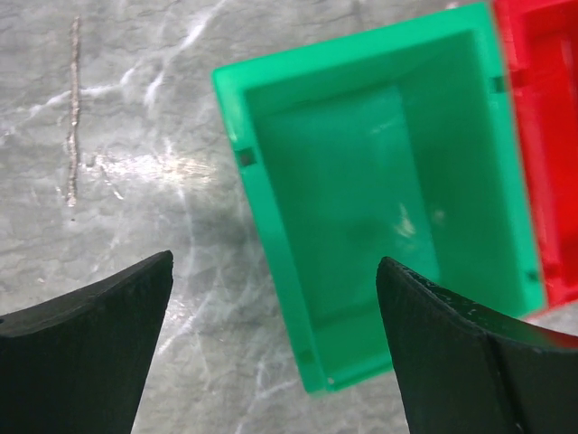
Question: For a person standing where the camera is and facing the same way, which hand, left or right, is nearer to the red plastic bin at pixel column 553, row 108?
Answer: right

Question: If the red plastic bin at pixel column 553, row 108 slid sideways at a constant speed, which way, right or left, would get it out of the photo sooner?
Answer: right

